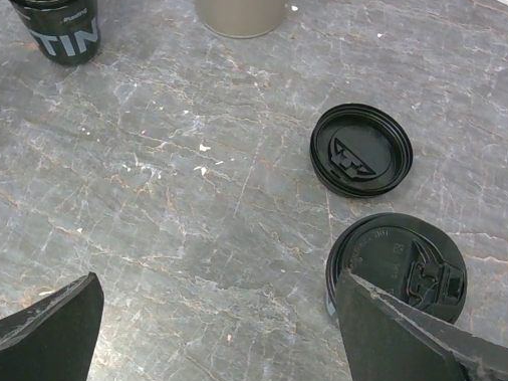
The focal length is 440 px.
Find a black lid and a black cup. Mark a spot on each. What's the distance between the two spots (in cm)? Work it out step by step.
Black lid: pixel (361, 155), depth ≈ 40.1 cm
Black cup: pixel (57, 14), depth ≈ 38.0 cm
Gap across the image ≈ 30.0 cm
Depth gap = 40.1 − 38.0 = 2.1 cm
Straight-line distance = √(gap across the image² + depth gap²) = √(30.0² + 2.1²) = 30.1 cm
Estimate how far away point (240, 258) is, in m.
0.389
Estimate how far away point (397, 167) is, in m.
0.399
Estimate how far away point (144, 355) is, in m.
0.363
